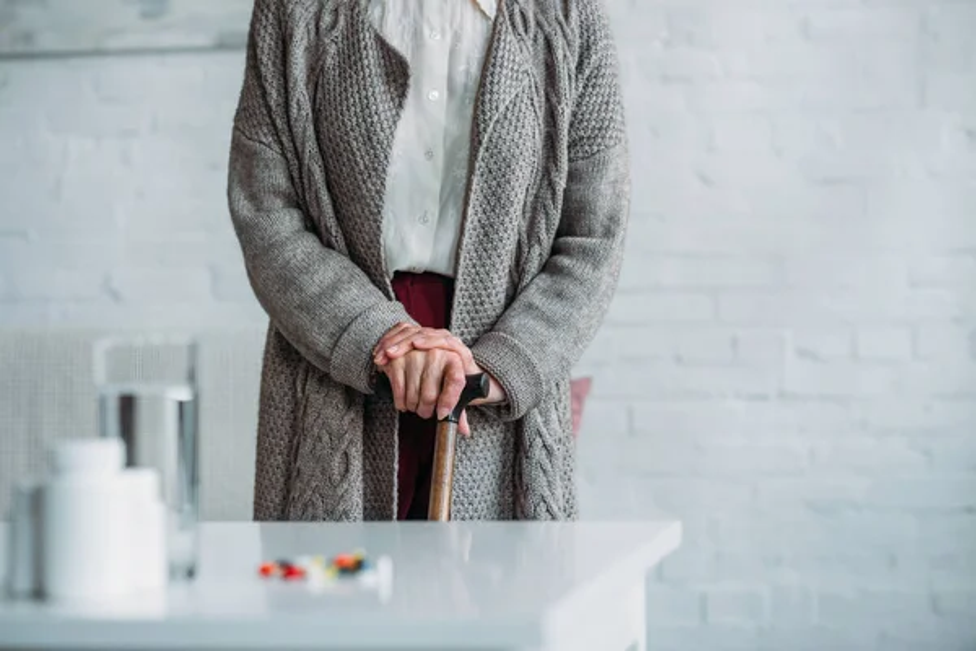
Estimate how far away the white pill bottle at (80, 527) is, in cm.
169.4
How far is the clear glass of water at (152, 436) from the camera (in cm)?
179.9
